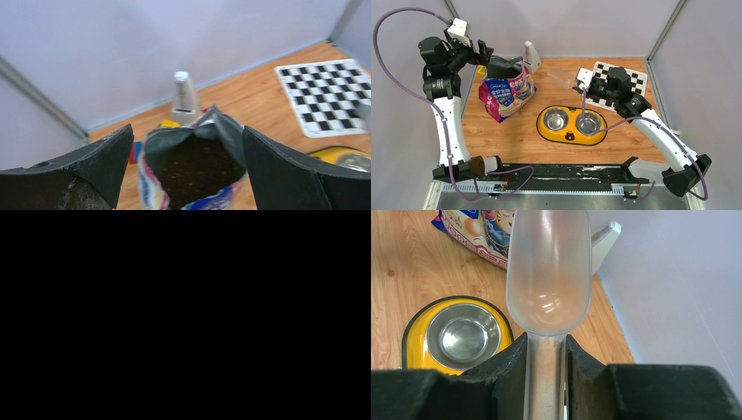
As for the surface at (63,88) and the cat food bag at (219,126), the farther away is the surface at (63,88).
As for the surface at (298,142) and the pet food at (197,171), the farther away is the surface at (298,142).
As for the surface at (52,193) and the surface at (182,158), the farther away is the surface at (182,158).
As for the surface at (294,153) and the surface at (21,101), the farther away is the surface at (21,101).
